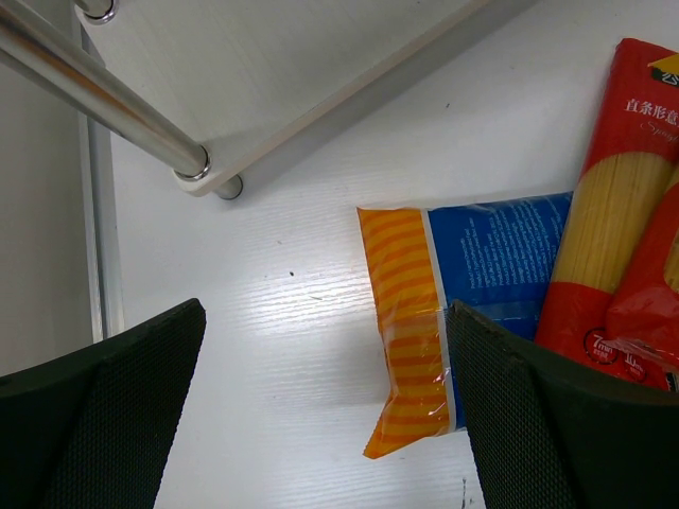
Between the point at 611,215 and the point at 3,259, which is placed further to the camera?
the point at 3,259

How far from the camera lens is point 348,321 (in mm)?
343

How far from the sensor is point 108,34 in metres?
0.327

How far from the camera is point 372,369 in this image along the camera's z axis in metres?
0.336

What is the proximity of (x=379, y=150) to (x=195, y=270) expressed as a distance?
0.191 meters

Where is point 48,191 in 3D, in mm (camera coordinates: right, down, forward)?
(-286, -66, 404)

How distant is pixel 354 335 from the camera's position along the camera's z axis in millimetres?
341

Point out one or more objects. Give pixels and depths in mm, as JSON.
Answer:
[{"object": "orange-blue bag", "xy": [425, 319], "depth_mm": 271}]

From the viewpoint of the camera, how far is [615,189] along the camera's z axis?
27.0 cm

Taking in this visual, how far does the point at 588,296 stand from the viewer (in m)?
0.246

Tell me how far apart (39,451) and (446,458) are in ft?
1.021

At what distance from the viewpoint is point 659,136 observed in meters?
0.282

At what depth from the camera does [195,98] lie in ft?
1.013

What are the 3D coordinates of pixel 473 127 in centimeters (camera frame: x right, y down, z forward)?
(11.3, -11.0, 34.8)

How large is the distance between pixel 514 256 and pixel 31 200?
43.6cm

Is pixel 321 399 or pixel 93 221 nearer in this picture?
pixel 321 399

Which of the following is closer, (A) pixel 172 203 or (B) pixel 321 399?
(B) pixel 321 399

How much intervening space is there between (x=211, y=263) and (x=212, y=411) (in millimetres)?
126
